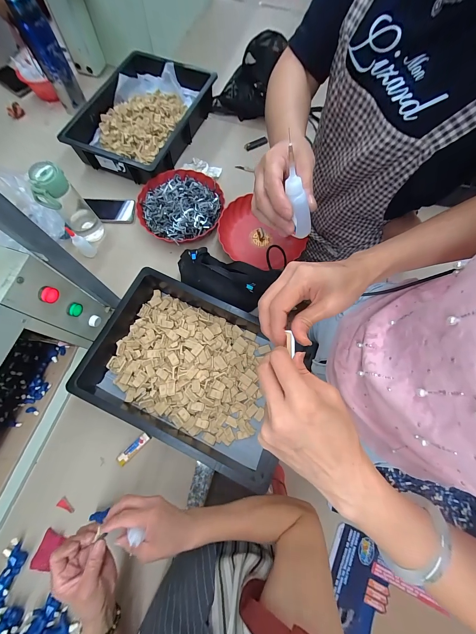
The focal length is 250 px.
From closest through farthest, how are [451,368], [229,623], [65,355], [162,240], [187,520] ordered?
[451,368] < [229,623] < [187,520] < [65,355] < [162,240]

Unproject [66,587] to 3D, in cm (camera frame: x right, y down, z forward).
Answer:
(-25.1, 39.5, 36.6)

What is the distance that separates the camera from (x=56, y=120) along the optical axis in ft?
3.10

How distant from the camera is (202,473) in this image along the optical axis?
55.2 centimetres

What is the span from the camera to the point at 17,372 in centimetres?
56.4

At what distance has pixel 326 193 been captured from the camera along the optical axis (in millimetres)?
545

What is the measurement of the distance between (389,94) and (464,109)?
0.10m

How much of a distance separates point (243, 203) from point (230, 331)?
38.9cm

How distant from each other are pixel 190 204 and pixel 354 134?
1.432 feet

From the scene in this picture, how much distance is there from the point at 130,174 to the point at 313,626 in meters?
1.00

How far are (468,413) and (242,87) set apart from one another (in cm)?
110.4

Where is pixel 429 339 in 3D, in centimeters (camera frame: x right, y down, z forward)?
(18.1, 2.1, 23.7)

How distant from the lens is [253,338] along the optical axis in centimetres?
63.7

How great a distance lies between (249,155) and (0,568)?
4.011 feet

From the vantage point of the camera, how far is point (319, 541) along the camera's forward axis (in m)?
0.39

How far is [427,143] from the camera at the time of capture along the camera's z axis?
1.112ft

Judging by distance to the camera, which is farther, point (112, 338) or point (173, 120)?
point (173, 120)

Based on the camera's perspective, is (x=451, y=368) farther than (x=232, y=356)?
No

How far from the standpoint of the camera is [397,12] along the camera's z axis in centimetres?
30.7

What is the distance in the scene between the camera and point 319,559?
364 millimetres

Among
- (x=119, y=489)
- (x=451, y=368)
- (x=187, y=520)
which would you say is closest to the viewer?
(x=451, y=368)

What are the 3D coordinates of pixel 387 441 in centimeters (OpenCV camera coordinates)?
(18.7, 15.7, 31.5)

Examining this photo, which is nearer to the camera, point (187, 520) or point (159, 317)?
point (187, 520)
